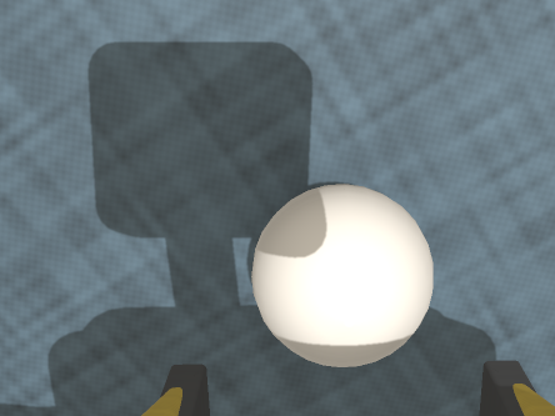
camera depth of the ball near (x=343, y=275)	126mm
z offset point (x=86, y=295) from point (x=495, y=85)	24mm
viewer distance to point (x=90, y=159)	161mm
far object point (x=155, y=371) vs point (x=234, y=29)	Point (x=155, y=371)
